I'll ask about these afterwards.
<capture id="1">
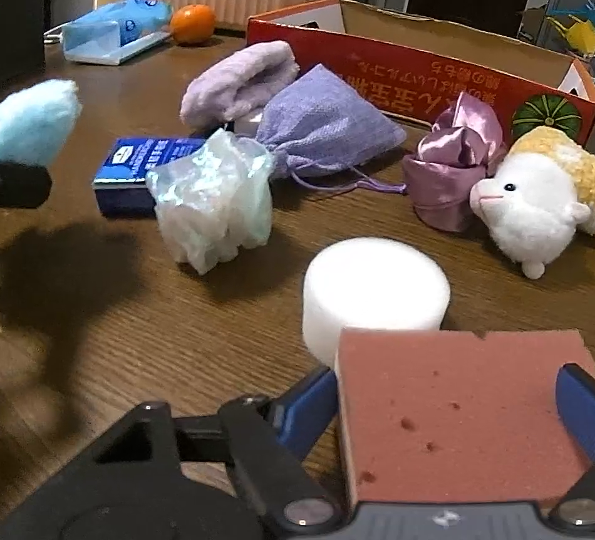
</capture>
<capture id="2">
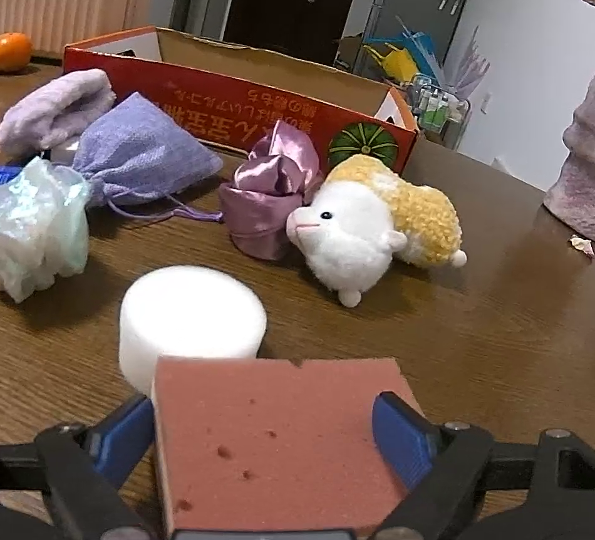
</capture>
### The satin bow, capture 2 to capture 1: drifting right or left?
right

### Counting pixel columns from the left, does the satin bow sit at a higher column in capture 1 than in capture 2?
yes

